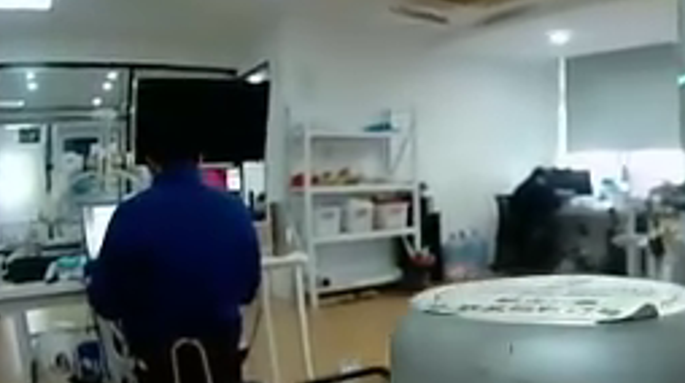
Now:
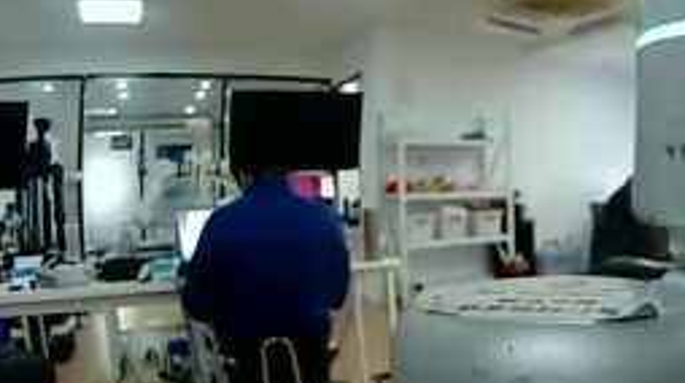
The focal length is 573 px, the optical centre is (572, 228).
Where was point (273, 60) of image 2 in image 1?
[180, 49]
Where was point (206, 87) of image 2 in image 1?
[113, 77]
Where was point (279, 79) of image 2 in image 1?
[185, 69]
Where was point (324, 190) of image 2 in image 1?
[231, 183]
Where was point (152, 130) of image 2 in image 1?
[59, 123]
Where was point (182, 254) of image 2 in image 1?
[88, 252]
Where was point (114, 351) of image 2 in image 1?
[25, 357]
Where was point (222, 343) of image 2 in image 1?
[131, 345]
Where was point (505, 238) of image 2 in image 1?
[411, 231]
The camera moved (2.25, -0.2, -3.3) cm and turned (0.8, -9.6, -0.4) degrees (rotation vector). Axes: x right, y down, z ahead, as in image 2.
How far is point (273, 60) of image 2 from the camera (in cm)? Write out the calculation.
In image 1: (180, 49)
Lens distortion: too large to triangulate
Estimated depth ≈ 519.8 cm
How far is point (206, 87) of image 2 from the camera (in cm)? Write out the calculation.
In image 1: (113, 77)
Lens distortion: too large to triangulate
Estimated depth ≈ 482.4 cm
